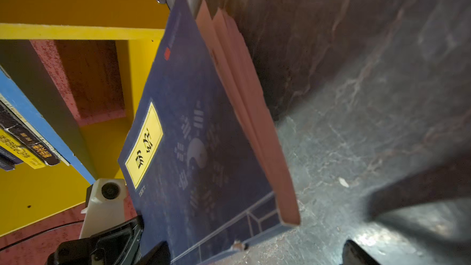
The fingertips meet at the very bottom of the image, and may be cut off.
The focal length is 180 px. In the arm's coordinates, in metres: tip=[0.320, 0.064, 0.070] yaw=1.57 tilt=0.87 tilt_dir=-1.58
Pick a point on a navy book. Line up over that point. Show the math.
Navy book: at (193, 149)
Where the gripper would land: (311, 202)
Offset right in the picture ≈ -0.046 m
Offset up in the picture ≈ 0.040 m
Picture right, in the arm's axes = (cos(yaw), sin(yaw)) = (cos(1.57), sin(1.57)) = (0.001, 1.000)
Picture up, in the arm's axes = (-sin(yaw), cos(yaw)) = (-1.000, 0.001)
Move = offset right * picture right + offset up * picture up = -0.046 * (0.001, 1.000) + 0.040 * (-1.000, 0.001) = (-0.040, -0.046) m
Goal = tip + move = (0.320, 0.064) + (-0.040, -0.046) = (0.280, 0.018) m
Length of the move = sqrt((-0.040)^2 + (-0.046)^2) = 0.061 m
Lined up before moving (within 0.02 m)? 0.061 >= 0.02, so no
